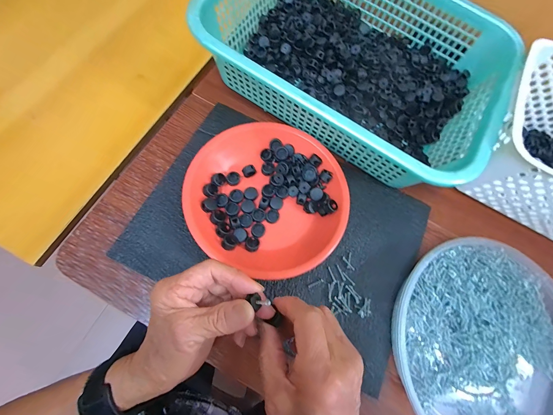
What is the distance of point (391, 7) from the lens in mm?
406

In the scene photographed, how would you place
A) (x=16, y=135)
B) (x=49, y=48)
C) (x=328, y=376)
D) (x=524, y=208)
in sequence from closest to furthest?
(x=328, y=376)
(x=524, y=208)
(x=16, y=135)
(x=49, y=48)

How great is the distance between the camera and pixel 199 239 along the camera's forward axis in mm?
287

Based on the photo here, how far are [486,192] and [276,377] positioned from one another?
14.10 inches

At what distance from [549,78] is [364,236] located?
1.152 ft

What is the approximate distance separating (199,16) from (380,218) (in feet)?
1.104

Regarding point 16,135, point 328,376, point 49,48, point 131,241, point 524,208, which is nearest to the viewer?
point 328,376

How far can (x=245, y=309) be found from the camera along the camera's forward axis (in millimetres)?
201

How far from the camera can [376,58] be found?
389mm

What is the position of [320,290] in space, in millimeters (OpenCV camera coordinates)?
(52, 99, 310)

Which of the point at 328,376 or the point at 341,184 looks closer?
the point at 328,376

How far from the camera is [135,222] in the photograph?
308mm

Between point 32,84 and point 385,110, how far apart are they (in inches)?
21.06

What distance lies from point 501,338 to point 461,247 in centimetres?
11.0

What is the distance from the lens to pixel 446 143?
0.357m

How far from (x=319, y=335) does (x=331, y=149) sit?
252 millimetres

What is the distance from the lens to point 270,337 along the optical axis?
8.32 inches

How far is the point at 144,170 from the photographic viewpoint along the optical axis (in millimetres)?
333

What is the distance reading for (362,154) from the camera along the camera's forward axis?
0.330 m

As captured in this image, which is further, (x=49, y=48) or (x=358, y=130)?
(x=49, y=48)

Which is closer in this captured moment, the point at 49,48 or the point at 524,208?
the point at 524,208

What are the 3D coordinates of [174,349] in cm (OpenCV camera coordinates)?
(-7.7, 10.7, 19.5)

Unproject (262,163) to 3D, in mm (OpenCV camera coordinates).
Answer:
(-18, -59, 344)
